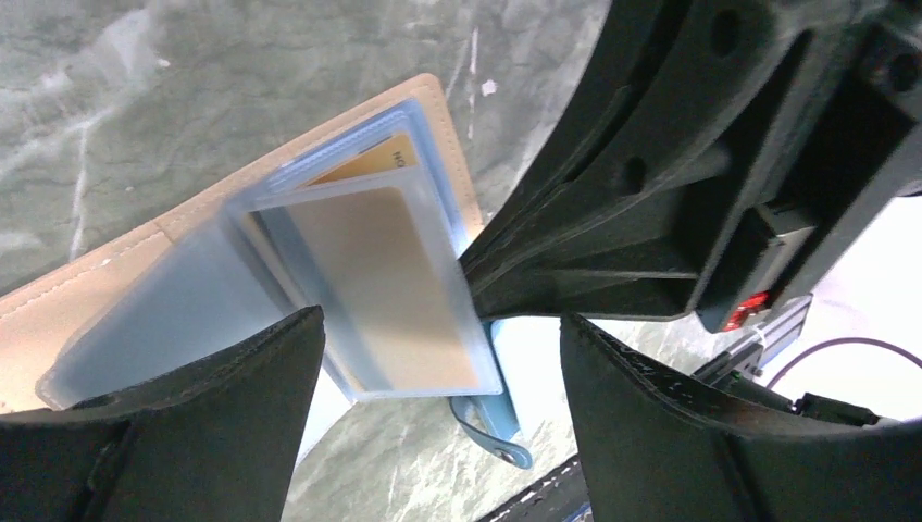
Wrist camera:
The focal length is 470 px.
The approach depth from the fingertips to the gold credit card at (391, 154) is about 5.3 cm.
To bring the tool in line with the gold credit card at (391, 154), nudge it left.
